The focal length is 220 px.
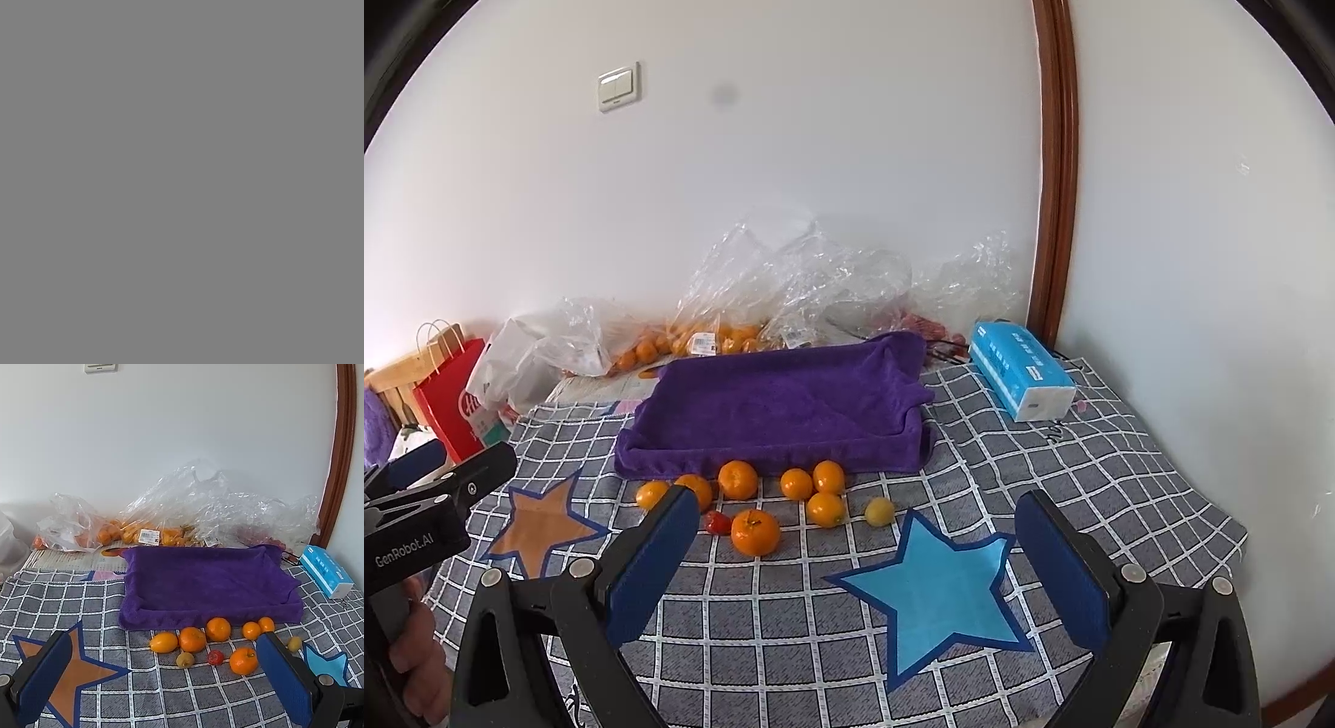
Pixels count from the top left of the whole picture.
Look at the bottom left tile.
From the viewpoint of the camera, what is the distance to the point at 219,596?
16.70 inches

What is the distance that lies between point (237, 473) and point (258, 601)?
0.389 metres

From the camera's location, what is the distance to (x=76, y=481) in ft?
1.836

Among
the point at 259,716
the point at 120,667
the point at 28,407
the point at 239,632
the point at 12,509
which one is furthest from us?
the point at 12,509

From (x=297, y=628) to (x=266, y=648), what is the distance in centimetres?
34.3

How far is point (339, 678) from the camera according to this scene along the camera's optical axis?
260 mm

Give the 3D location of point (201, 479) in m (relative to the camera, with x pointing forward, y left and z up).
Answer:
(0.619, -0.058, 0.194)

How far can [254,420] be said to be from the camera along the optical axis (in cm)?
55.5

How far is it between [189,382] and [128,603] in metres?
0.568

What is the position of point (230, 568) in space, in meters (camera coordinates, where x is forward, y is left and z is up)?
(0.513, -0.115, -0.053)

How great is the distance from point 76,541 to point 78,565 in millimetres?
56

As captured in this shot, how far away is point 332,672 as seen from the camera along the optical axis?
0.891ft

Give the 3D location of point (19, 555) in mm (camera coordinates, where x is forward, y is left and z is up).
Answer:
(518, 472, -13)

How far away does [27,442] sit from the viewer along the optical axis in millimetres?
471

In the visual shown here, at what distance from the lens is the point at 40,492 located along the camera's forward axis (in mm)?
549

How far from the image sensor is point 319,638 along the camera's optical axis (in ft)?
1.113

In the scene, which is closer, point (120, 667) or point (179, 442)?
point (120, 667)

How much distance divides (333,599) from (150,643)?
46.0 centimetres

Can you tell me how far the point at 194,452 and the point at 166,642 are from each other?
19.46 inches

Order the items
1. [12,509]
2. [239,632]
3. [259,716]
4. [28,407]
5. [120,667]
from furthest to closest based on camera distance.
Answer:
[12,509], [28,407], [239,632], [120,667], [259,716]

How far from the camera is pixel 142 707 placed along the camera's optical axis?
215 mm

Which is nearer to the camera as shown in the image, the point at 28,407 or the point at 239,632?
the point at 239,632

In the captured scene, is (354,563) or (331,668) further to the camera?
(354,563)
